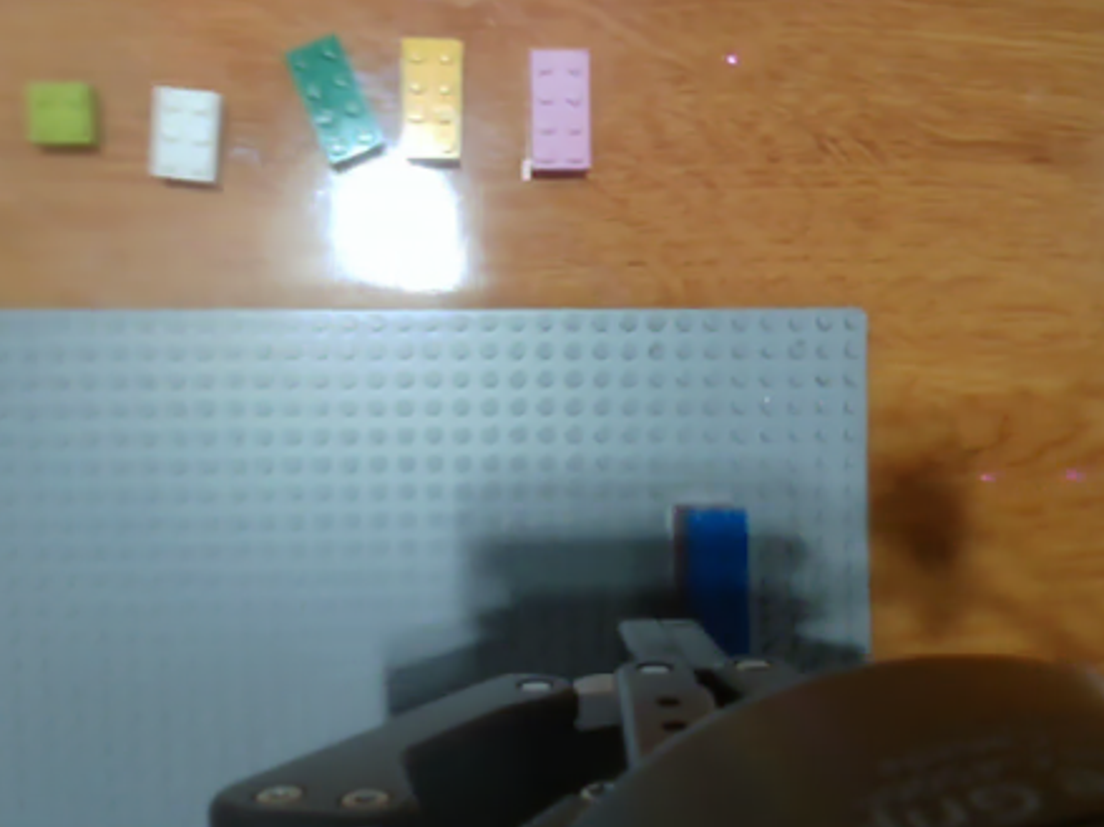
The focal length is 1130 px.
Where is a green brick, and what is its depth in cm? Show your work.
Pixel: (320, 69)
Opposite edges: (309, 43), (358, 156)
Span in pixels = √((358 - 309)² + (156 - 43)²) = 123 px
Physical span ≈ 3.3 cm
Depth = focal length × physical span / span in pixels = 1130 × 3.3 / 123 = 30.3 cm
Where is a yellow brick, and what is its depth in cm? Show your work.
Pixel: (433, 56)
Opposite edges: (431, 38), (431, 159)
Span in pixels = 159 - 38 = 121 px
Physical span ≈ 3.2 cm
Depth = focal length × physical span / span in pixels = 1130 × 3.2 / 121 = 29.9 cm
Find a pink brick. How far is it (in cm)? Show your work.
Pixel: (562, 104)
Opposite edges: (560, 51), (560, 169)
Span in pixels = 169 - 51 = 118 px
Physical span ≈ 3.2 cm
Depth = focal length × physical span / span in pixels = 1130 × 3.2 / 118 = 30.6 cm
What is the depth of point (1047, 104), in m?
0.327
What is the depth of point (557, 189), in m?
0.322
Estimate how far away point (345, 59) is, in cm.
30.9
